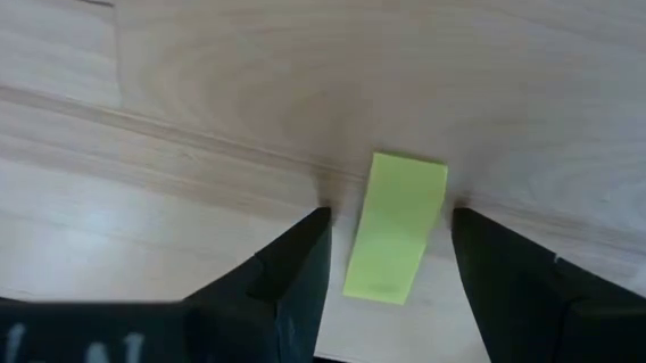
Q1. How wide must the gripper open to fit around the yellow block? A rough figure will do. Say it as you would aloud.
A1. twenty-one millimetres

